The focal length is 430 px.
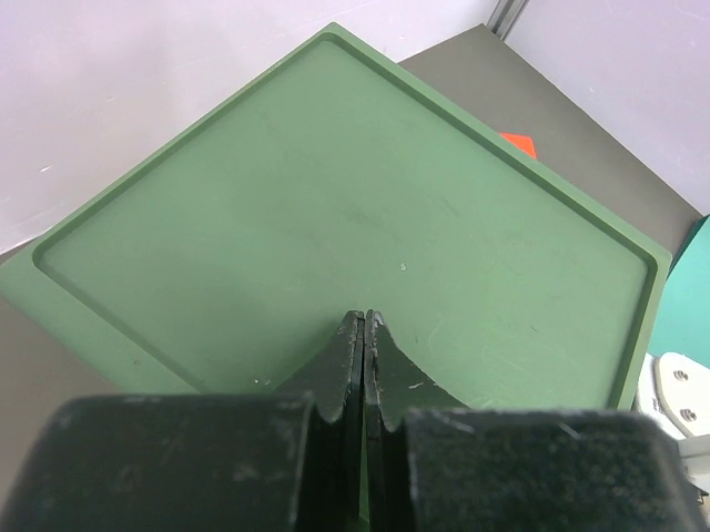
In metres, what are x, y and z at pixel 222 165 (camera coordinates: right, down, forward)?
(-0.053, -0.039, 0.167)

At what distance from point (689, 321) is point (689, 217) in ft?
0.553

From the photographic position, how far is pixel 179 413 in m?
0.034

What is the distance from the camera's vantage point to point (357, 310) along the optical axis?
15.7cm

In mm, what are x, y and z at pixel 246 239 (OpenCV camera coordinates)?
(-42, -10, 158)

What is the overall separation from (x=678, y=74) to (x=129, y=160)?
0.642m

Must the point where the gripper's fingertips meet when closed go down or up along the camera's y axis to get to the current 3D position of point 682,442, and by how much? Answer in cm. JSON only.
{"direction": "down", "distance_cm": 4.9}

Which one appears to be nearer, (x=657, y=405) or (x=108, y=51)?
(x=657, y=405)

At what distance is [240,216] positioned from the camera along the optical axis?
0.161 meters

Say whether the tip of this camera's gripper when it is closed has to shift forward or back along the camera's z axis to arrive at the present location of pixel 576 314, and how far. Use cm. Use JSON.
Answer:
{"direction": "forward", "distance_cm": 2.9}

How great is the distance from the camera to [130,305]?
0.140 meters

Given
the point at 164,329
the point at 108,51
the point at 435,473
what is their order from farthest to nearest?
1. the point at 108,51
2. the point at 164,329
3. the point at 435,473

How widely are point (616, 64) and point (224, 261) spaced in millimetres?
652

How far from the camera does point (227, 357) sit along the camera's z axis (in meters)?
0.141

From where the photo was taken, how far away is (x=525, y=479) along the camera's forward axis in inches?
1.23

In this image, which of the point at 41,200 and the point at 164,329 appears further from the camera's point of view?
the point at 41,200

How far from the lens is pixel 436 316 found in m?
0.163

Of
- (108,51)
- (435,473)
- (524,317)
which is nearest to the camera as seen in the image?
(435,473)

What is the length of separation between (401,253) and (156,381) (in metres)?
0.096

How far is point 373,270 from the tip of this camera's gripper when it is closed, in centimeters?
2.4

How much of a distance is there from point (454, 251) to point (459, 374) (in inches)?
1.95

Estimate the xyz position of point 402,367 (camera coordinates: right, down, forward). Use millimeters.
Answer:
(9, 23, 99)

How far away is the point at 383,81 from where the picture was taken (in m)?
0.205

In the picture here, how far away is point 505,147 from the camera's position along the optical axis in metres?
0.201

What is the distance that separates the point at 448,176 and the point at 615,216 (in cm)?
8.2

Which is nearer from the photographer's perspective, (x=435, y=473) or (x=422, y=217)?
(x=435, y=473)

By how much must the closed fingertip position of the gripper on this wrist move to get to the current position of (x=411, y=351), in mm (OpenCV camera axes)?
(17, 11, 6)
